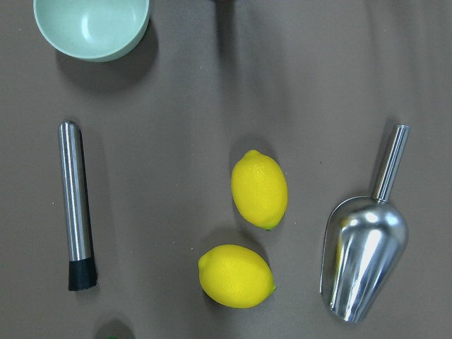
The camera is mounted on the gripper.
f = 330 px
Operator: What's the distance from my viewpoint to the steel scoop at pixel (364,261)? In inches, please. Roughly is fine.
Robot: 15 in
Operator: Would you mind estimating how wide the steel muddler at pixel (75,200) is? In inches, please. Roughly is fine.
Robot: 1 in
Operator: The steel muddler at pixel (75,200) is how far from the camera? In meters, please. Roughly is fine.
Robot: 0.40 m
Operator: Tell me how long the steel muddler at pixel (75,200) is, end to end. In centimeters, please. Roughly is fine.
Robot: 20 cm
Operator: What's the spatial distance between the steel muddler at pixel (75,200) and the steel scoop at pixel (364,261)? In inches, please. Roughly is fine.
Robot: 14 in
